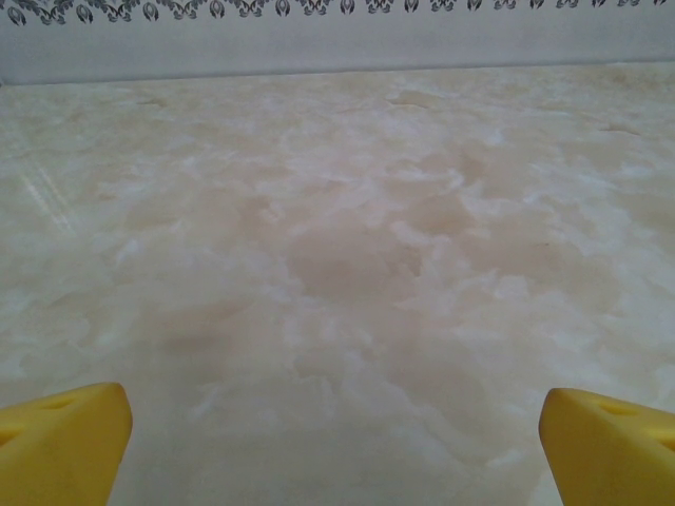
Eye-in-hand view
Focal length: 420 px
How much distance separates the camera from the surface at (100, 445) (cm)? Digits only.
8.5
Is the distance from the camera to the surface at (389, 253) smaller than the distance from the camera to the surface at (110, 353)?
No.
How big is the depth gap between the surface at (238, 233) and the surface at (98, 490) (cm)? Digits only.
15.4
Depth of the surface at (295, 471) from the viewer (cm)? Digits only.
15.2
